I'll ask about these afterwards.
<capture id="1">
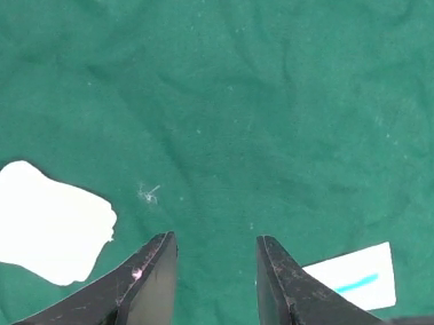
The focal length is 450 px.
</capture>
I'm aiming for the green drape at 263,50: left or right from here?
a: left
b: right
b

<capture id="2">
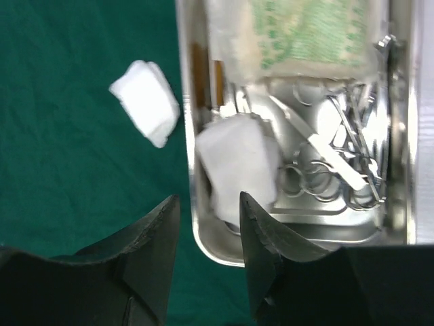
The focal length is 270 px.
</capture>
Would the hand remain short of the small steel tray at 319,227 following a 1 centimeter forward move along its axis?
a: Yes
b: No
a

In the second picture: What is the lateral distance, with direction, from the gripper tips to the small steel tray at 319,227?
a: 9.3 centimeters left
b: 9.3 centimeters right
b

